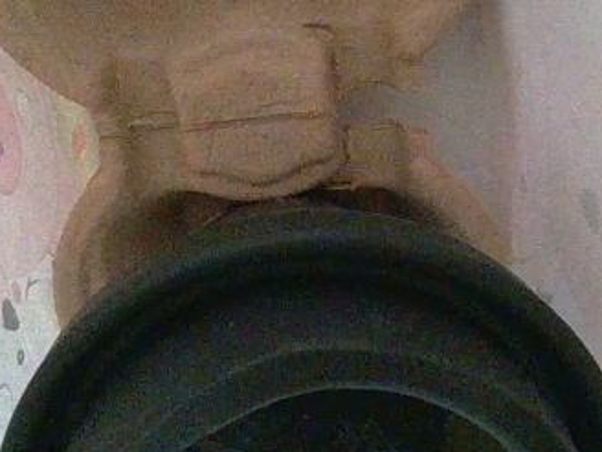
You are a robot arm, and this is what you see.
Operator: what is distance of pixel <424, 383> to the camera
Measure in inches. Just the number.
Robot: 2.9
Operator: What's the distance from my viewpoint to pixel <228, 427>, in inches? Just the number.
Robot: 3.0
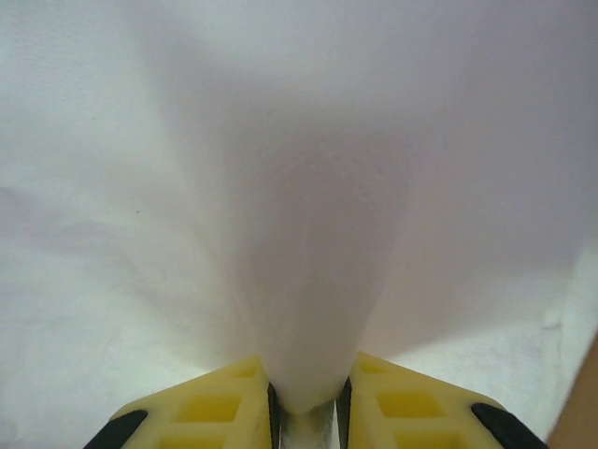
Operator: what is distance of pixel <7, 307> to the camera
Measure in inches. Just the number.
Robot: 3.9
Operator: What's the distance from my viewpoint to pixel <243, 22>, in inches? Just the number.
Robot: 3.5
